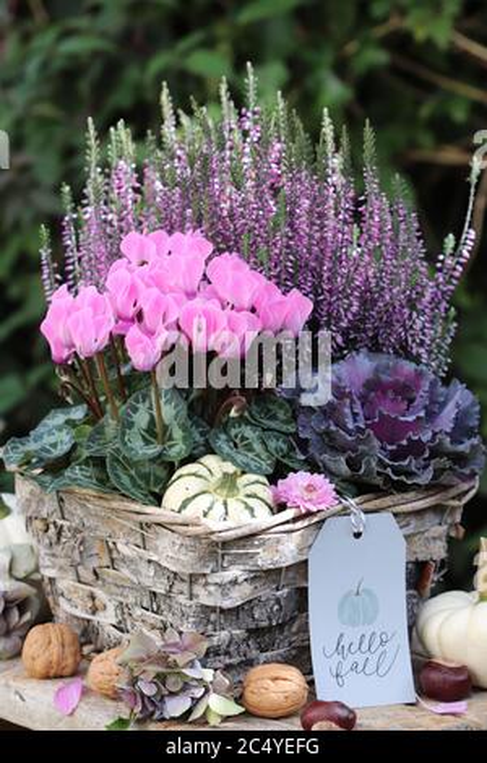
Measured along its longest side, the chestnut at (x=328, y=716) is about 33 mm.
Measured along its longest side, the white pumpkin at (x=218, y=492) is about 65 mm.
Measured along its longest side, the paper gift tag at (x=361, y=614) is about 120 mm.
